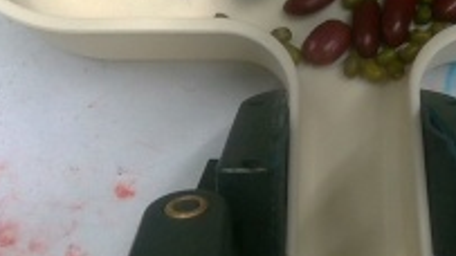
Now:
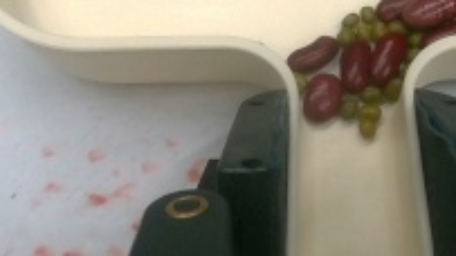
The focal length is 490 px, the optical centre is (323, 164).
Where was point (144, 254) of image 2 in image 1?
on the gripper
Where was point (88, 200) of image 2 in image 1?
out of view
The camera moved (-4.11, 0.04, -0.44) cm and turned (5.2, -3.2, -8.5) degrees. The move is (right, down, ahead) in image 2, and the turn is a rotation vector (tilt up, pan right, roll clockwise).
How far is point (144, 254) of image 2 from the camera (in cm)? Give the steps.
Match in image 1: it moves with the camera, so can't triangulate
Depth by eye ~ 5.9 cm
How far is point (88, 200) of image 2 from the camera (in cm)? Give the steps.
Match in image 1: out of view, so can't triangulate
Depth by eye ~ 11.7 cm
